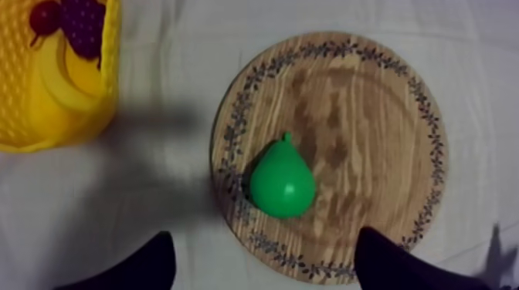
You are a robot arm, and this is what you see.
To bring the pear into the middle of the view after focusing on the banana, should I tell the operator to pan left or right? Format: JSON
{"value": "right"}
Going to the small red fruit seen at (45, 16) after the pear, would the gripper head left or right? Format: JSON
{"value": "left"}
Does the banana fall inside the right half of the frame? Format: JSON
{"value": "no"}
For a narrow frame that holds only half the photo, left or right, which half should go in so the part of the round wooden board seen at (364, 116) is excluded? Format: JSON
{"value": "left"}
